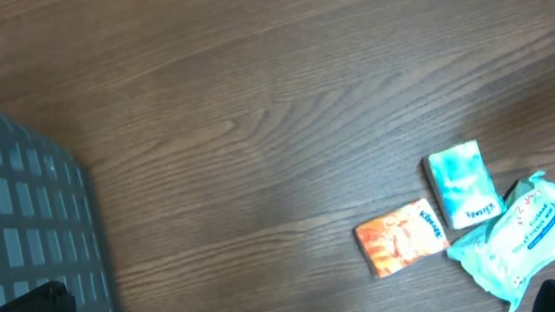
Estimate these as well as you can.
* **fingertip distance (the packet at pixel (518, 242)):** 344 mm.
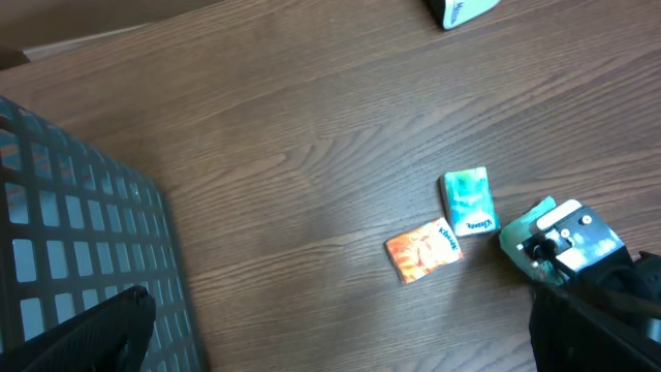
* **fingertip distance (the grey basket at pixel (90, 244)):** 244 mm.
